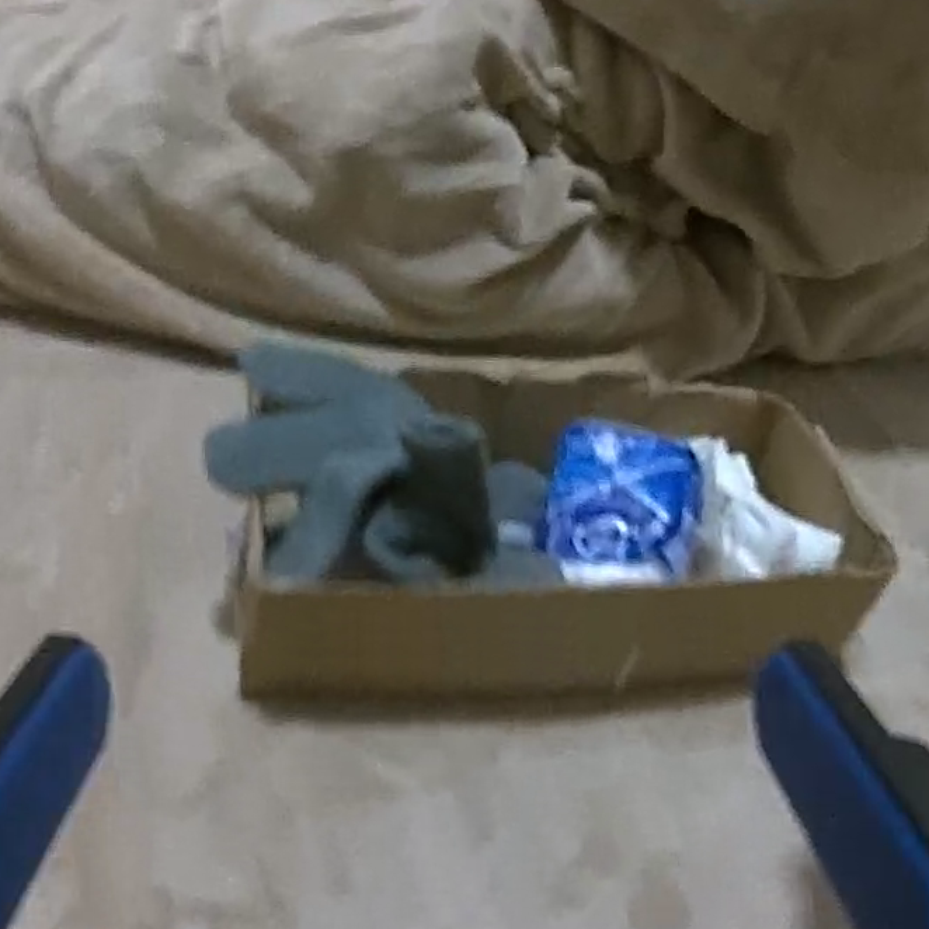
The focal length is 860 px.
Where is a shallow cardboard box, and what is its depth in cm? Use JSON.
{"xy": [333, 640], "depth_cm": 27.5}
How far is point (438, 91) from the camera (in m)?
0.423
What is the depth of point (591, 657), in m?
0.302
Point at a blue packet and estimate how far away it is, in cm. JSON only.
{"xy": [622, 489], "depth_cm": 33.1}
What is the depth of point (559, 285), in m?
0.480
